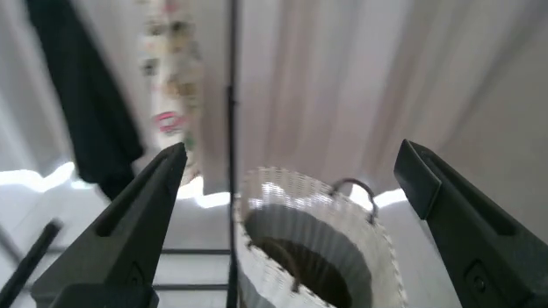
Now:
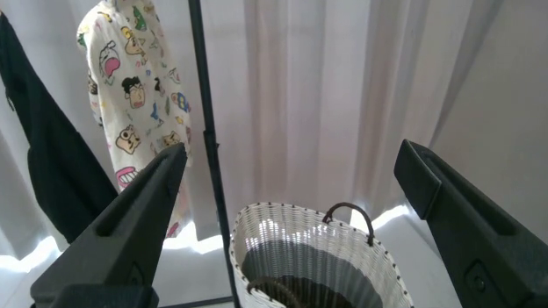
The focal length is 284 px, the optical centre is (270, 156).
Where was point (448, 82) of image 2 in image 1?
[483, 73]
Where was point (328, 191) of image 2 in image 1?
[337, 166]
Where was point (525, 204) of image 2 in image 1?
[534, 209]
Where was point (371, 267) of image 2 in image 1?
[367, 244]
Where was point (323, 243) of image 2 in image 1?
[324, 214]
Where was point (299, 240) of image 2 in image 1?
[301, 208]
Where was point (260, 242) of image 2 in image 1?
[264, 204]
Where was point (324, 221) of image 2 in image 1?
[329, 194]
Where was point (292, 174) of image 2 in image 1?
[304, 143]
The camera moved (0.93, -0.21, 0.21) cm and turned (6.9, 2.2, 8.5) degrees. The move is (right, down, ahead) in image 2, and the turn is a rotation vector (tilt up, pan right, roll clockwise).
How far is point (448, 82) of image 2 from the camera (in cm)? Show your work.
Same point in image 1: (483, 73)
Lens distortion: small
Corrected for the turn = (483, 73) rotated by (-6.9, -2.2, -8.5) degrees = (449, 83)
Disparity in x = 449 - 448 = 1 px, too small to triangulate
Depth by eye: about 115.7 cm
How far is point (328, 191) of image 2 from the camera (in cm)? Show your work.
Same point in image 1: (337, 166)
Lens distortion: small
Corrected for the turn = (337, 166) rotated by (-6.9, -2.2, -8.5) degrees = (329, 191)
Disparity in x = 329 - 328 = 1 px, too small to triangulate
Depth by eye: about 145.8 cm
